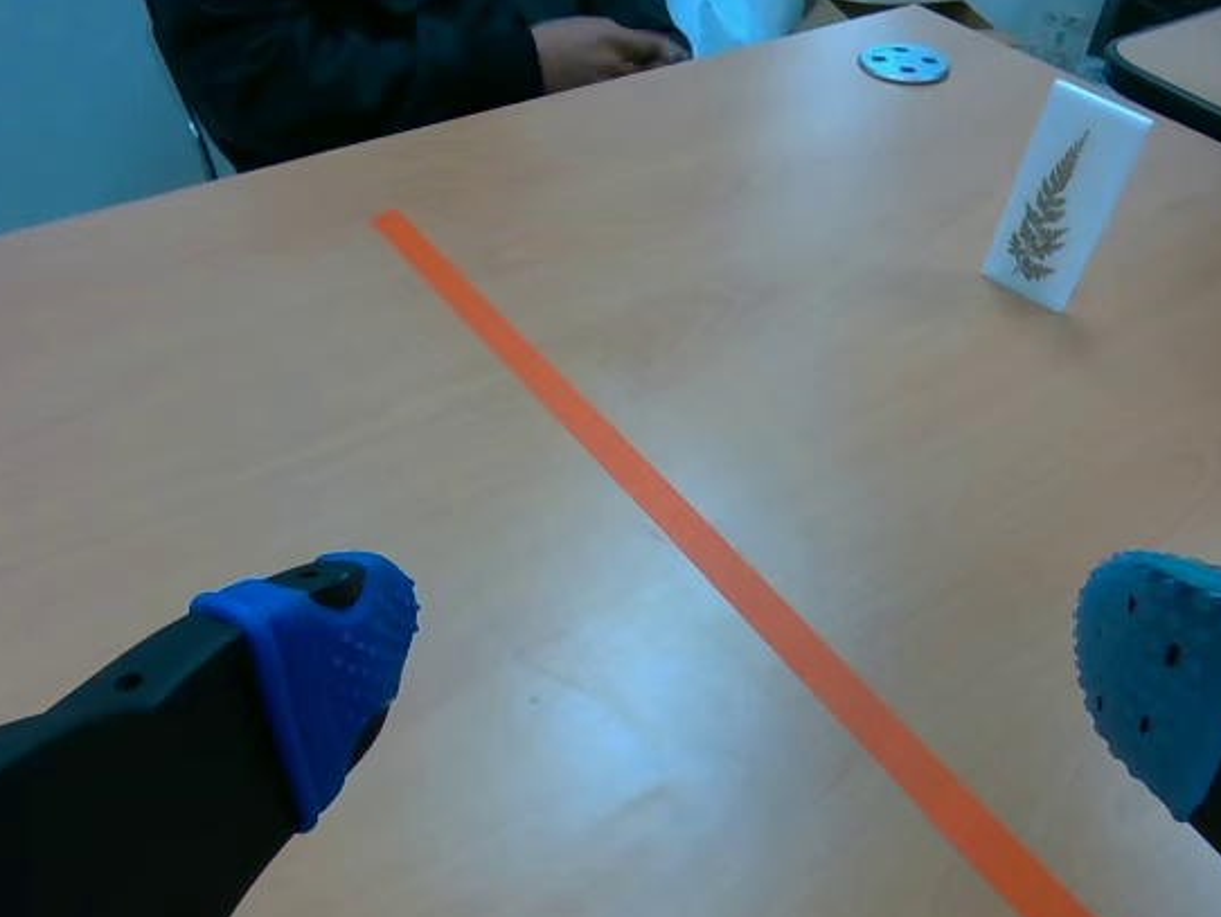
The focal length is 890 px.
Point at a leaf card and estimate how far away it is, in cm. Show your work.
Position in the image: (1057, 197)
Edges: (1018, 293), (1109, 92)
Apparent size = sqrt((1109 - 1018)^2 + (293 - 92)^2) = 221 px
Actual size ≈ 11.5 cm
Depth = focal length * actual size / apparent size = 890 * 11.5 / 221 = 46.3 cm
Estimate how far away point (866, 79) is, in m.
0.711
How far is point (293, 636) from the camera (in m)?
0.089
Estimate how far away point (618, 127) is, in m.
0.636
